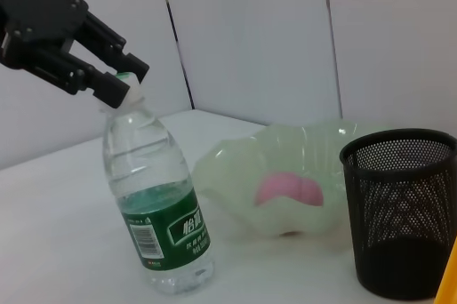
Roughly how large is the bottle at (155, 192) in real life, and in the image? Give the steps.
True size ≈ 15.7 cm
Opposite edges: (120, 107), (195, 289)
Size in the image = √((195 - 120)² + (289 - 107)²) = 197 px
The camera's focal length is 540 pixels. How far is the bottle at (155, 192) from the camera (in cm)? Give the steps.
Depth = focal length · true size / size in the image = 540 · 15.7 / 197 = 43.0 cm
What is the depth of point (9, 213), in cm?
65.7
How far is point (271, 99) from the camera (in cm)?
80.1
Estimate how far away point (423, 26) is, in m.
0.55
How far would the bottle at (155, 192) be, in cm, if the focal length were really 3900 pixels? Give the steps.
Depth = focal length · true size / size in the image = 3900 · 15.7 / 197 = 310.8 cm
